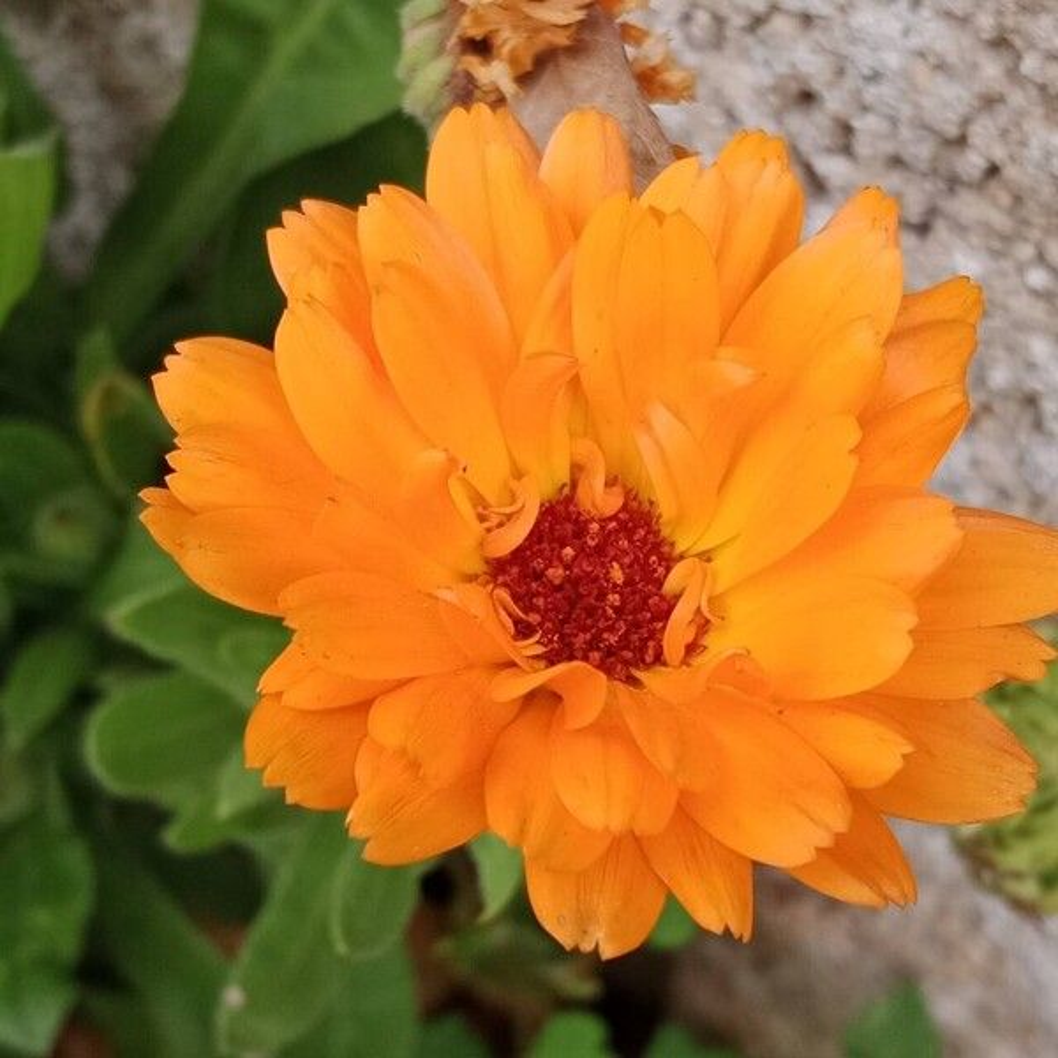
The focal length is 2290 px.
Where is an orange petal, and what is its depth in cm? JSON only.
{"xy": [637, 316], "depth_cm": 15.4}
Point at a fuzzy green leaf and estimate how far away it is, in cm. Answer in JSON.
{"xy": [288, 949], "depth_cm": 21.7}
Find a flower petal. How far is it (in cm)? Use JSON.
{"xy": [498, 205], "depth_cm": 15.5}
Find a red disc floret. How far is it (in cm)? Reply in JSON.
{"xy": [591, 586], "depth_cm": 17.3}
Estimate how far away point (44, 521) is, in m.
0.226
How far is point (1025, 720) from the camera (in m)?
0.200
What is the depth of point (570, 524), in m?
0.175
